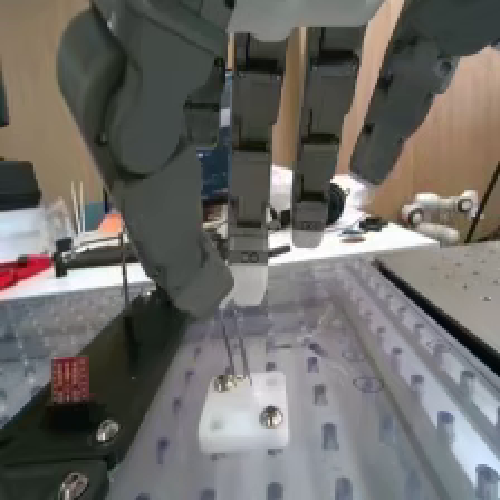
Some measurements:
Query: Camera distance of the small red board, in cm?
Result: 15.4 centimeters
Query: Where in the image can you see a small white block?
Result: (239, 434)
